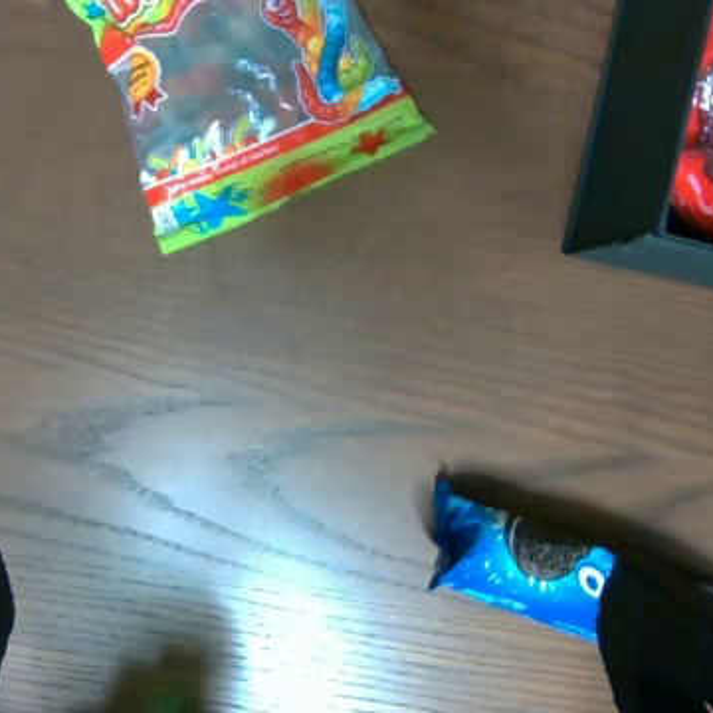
end effector approach distance the Haribo packet located at (266,96): 10 inches
fingertips → the blue Oreo pack: 10 inches
sideways and up-down fingertip shift to the Haribo packet located at (266,96): left: 1 inch and up: 2 inches
